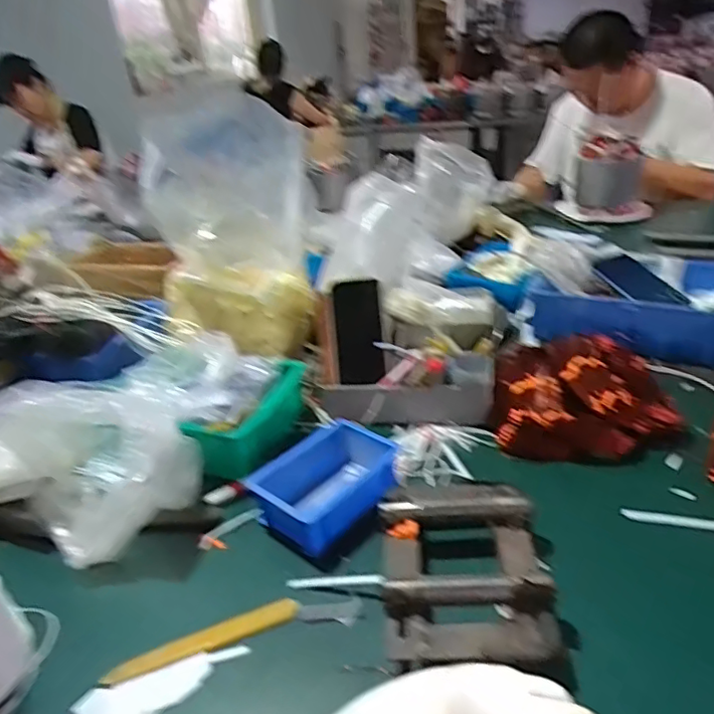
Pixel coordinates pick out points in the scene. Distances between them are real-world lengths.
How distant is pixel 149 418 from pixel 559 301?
622 mm

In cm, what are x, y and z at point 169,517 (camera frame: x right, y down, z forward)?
(-20.1, 17.2, 63.0)

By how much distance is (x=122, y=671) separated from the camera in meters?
0.486

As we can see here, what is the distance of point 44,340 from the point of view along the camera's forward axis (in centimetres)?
84.9

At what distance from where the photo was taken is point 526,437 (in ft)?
2.307

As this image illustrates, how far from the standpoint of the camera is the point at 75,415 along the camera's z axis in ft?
2.087

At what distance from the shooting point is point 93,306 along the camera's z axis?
84.0 cm

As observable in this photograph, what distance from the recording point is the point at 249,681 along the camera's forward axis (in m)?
0.485

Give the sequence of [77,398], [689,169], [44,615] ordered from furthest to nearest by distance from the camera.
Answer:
1. [689,169]
2. [77,398]
3. [44,615]

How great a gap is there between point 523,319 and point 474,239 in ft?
1.531

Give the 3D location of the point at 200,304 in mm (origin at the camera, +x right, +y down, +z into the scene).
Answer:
(-243, -82, 913)

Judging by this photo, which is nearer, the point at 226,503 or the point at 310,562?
the point at 310,562

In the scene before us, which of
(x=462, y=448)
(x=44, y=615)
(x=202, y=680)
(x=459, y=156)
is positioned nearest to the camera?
(x=202, y=680)

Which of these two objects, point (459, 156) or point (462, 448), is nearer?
point (462, 448)

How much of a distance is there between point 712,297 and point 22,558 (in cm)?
100.7

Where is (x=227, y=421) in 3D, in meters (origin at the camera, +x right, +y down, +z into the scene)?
(-0.152, 0.076, 0.691)

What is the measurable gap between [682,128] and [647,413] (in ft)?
4.117

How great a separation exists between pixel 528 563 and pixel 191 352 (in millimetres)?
467

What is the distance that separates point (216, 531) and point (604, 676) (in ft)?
1.277

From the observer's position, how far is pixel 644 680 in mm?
492

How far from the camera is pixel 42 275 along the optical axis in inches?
43.91

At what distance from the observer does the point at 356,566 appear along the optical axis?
572 mm
